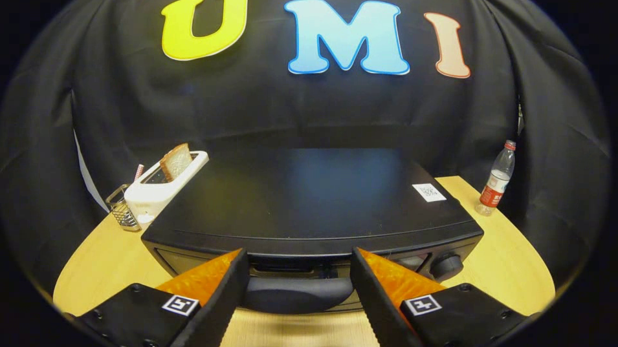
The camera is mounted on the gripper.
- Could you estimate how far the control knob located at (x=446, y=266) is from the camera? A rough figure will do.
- 14cm.
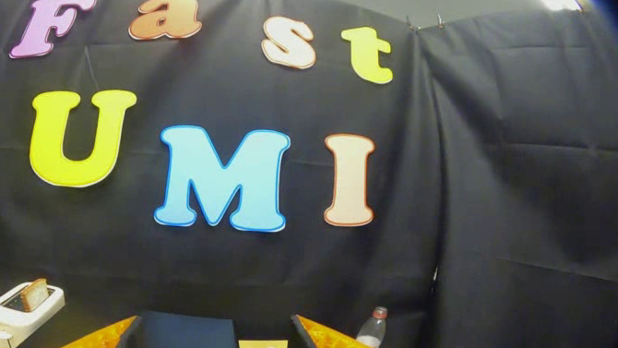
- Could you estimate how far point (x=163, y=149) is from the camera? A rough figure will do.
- 71cm.
